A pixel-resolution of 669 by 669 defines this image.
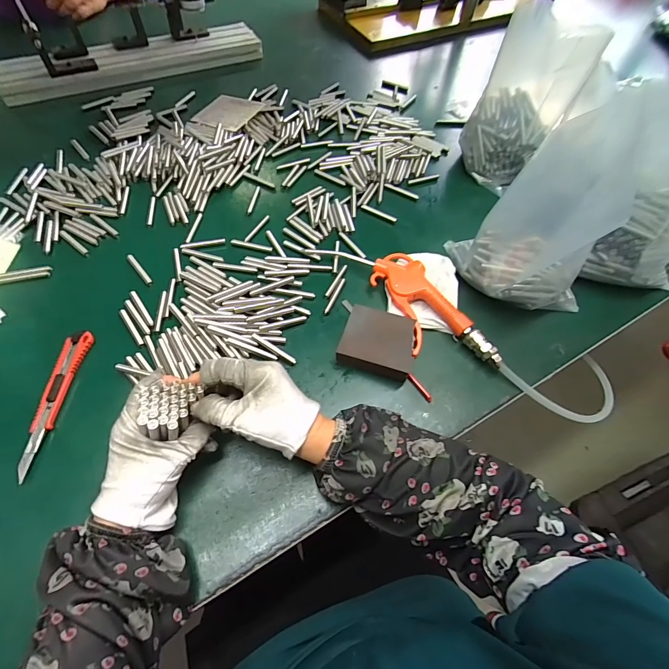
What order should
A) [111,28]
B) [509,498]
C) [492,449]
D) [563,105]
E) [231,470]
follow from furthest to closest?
[492,449], [111,28], [563,105], [231,470], [509,498]

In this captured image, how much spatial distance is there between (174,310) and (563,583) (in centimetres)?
42.9

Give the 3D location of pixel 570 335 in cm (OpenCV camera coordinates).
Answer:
(29.7, 0.2, 44.7)

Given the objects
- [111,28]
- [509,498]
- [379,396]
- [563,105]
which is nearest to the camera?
[509,498]

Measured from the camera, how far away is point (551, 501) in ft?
0.92

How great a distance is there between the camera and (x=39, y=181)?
528mm

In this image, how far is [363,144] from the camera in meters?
0.62

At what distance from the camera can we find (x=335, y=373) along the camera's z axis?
40.1 centimetres

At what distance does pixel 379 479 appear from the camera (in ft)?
0.95

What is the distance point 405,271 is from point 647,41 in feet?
4.43

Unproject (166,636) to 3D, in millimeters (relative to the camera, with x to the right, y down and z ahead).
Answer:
(-131, 235, 278)

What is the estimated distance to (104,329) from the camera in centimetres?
41.1

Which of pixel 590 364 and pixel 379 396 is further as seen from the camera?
pixel 590 364

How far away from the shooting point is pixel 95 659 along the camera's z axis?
0.760 ft

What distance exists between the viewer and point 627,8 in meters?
1.36

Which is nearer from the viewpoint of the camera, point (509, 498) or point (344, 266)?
point (509, 498)

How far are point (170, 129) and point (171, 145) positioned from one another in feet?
0.20

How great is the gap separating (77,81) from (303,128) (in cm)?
42.1

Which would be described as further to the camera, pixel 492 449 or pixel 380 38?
pixel 492 449

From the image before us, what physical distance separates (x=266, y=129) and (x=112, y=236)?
12.78 inches

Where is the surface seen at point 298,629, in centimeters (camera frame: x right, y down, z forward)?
(-4.3, 35.8, 43.2)

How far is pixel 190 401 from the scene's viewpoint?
0.988 feet

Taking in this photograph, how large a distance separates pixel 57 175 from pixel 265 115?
13.75 inches
